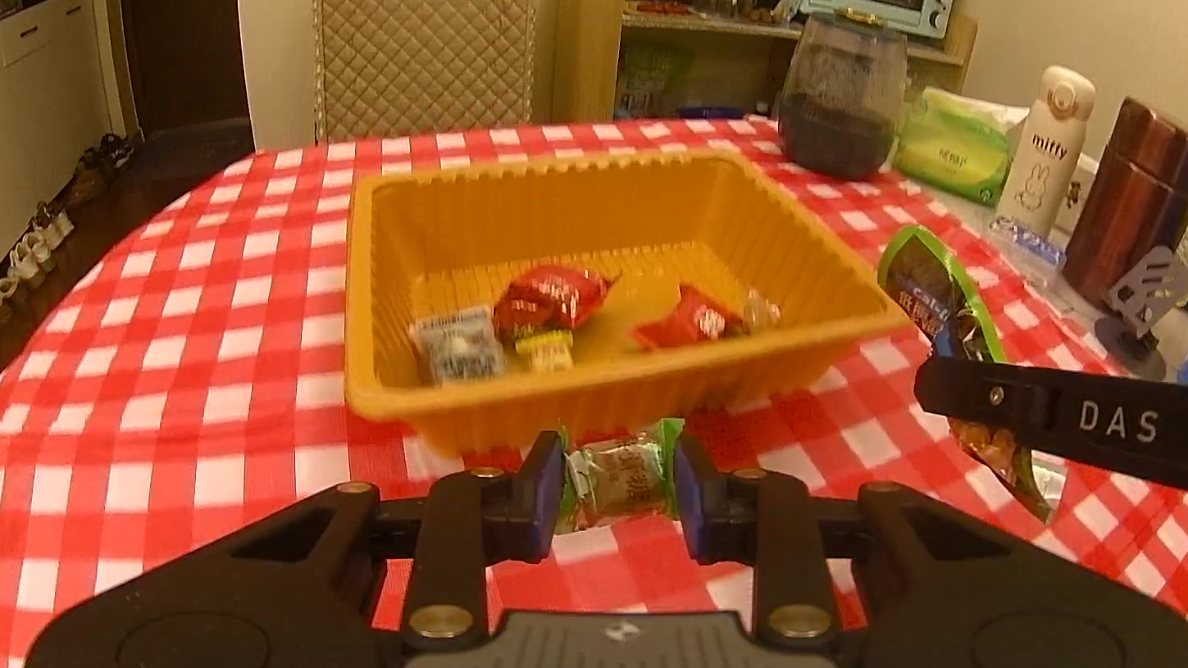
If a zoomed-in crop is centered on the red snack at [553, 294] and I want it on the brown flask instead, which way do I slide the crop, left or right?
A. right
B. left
A. right

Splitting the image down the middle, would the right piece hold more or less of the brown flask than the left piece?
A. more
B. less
A. more

